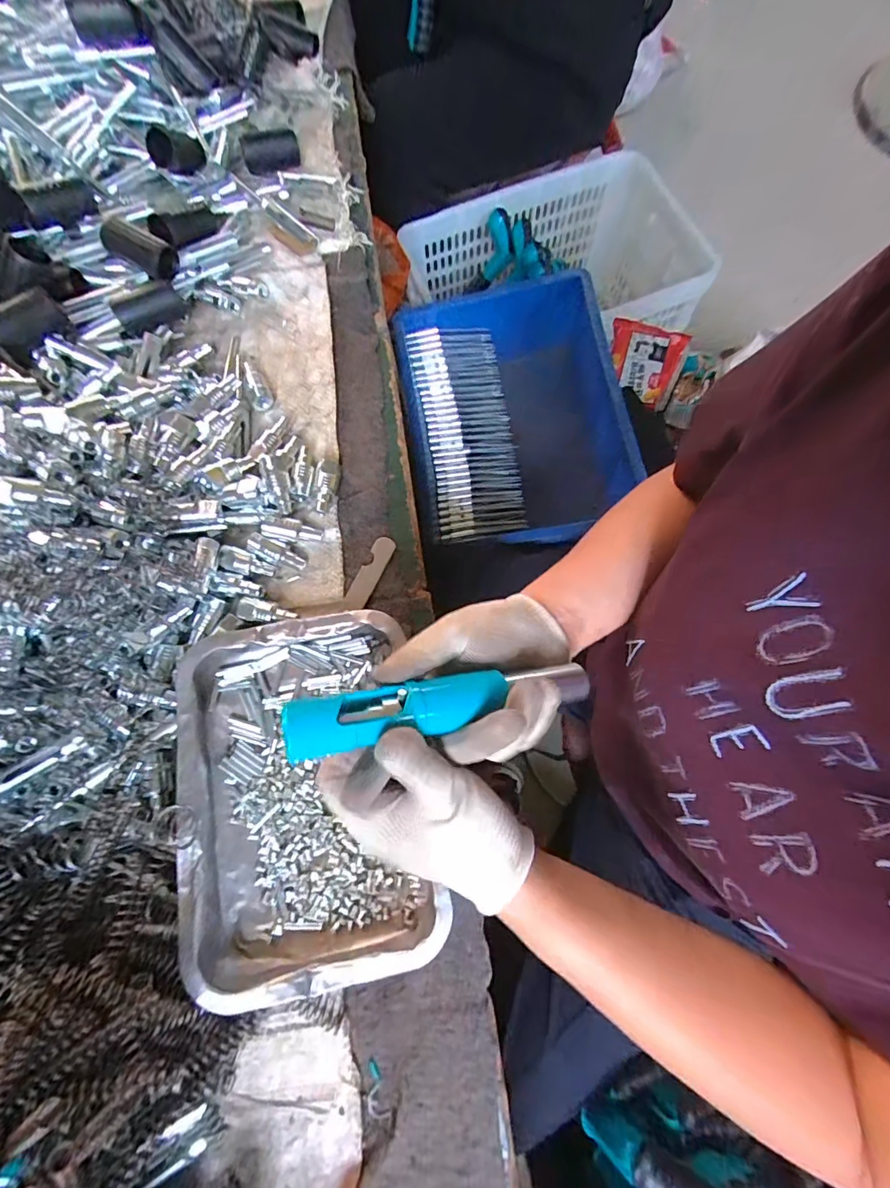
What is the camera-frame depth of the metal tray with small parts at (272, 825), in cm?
36.3
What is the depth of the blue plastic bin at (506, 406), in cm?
70.7
